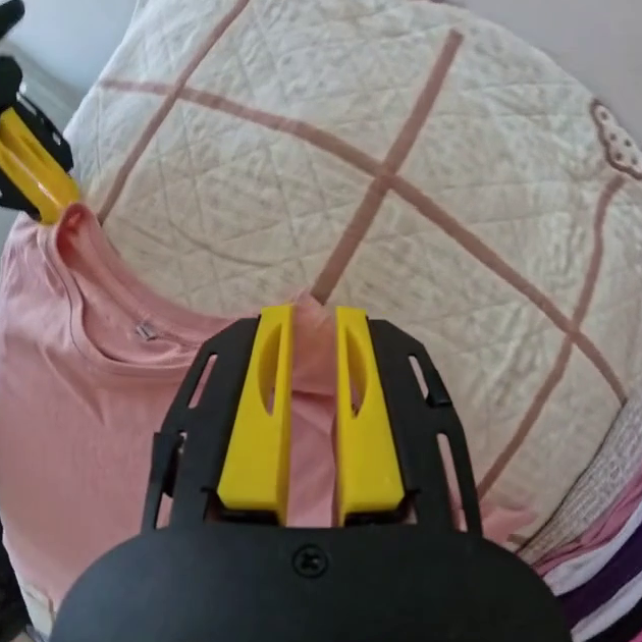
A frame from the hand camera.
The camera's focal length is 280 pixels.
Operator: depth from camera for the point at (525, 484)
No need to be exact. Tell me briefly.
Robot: Maybe 18 centimetres.
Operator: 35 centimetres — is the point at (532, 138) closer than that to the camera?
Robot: yes
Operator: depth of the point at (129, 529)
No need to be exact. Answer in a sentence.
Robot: The camera is 18 centimetres from the point at (129, 529).
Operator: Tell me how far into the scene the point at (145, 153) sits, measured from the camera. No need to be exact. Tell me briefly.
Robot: About 18 centimetres from the camera.
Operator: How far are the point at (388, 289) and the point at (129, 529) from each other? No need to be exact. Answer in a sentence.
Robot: It comes to 31 centimetres.
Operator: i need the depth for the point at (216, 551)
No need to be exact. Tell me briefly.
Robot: 4 centimetres, roughly.
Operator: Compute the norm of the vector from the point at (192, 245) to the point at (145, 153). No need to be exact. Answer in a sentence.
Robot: That's roughly 10 centimetres.
